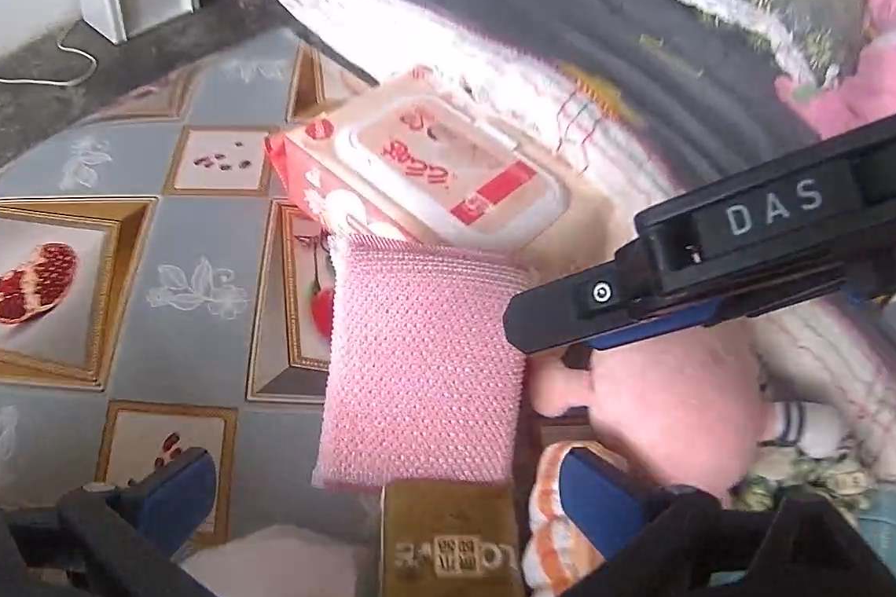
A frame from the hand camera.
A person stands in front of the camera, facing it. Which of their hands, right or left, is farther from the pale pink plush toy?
right
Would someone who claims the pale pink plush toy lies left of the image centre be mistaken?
yes
